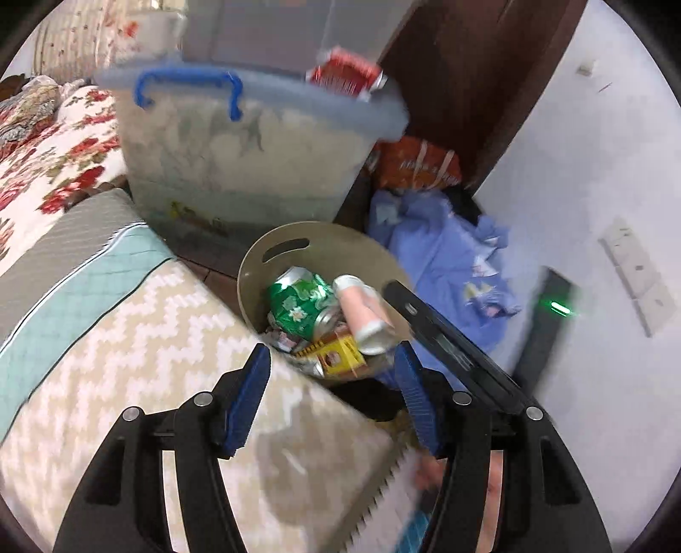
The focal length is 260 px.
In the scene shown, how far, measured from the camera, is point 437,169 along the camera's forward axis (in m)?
0.903

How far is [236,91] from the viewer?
18.4 centimetres

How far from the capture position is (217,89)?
0.606 ft

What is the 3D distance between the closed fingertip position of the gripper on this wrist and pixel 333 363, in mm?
192

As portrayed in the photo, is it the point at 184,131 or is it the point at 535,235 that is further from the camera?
the point at 535,235

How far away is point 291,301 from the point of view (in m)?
0.348

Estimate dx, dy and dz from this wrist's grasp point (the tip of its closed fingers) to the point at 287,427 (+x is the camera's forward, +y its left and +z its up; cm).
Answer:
(5.3, 3.6, -7.8)

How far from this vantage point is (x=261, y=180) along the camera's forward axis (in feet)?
0.990

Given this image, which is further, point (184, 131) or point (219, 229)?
point (219, 229)

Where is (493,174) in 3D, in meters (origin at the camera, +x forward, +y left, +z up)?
(0.843, -0.646, 0.450)

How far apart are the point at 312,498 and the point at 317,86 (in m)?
0.366

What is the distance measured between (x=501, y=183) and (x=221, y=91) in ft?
3.210

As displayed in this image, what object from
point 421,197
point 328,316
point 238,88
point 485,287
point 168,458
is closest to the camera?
point 168,458

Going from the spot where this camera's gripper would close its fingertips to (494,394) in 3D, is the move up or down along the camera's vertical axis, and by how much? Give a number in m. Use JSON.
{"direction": "down", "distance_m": 0.029}

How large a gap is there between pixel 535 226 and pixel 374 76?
67.9cm

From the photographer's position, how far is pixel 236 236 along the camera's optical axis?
0.394 metres

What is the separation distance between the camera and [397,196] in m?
0.760

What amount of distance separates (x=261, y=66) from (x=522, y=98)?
99.3 cm

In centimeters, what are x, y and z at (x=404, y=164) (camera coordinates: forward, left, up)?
(89.7, -26.9, 46.0)

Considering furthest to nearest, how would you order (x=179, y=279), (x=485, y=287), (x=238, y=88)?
(x=485, y=287)
(x=179, y=279)
(x=238, y=88)

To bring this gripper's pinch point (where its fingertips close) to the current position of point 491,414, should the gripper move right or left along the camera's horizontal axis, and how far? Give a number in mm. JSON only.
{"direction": "right", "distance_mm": 49}

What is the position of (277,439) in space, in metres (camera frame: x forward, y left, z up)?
(0.176, 0.044, -0.120)

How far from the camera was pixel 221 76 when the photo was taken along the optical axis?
0.564 ft

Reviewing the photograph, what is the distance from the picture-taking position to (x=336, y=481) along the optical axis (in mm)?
166

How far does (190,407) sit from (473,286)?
64.6cm

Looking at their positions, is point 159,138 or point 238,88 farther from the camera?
point 159,138

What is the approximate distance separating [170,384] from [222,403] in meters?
0.146
